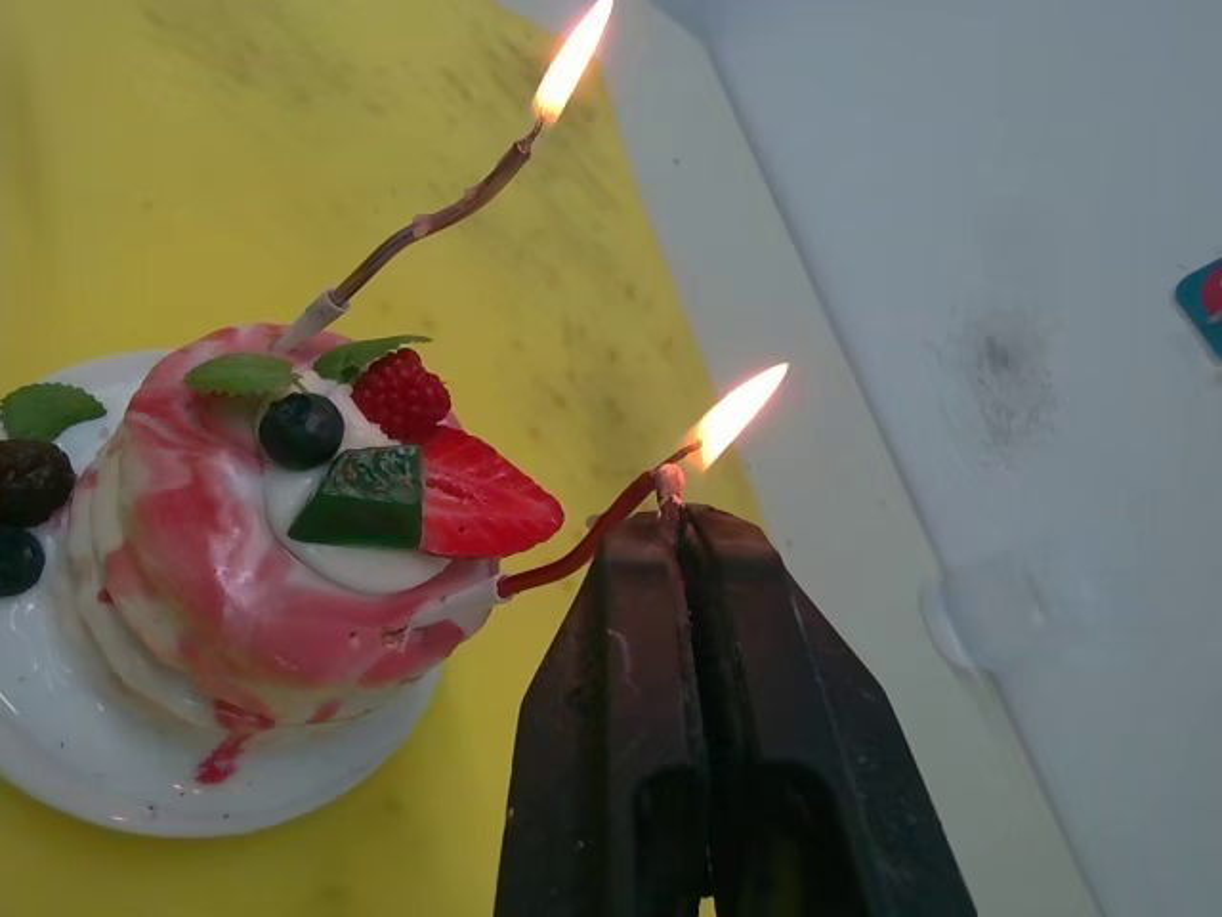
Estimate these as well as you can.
A gripper closing on the strawberry slice near x=485, y=511 needs an opening of about 23 mm.
The actual distance between the strawberry slice near x=485, y=511 and the small white plate near x=83, y=749 is close to 96 mm.
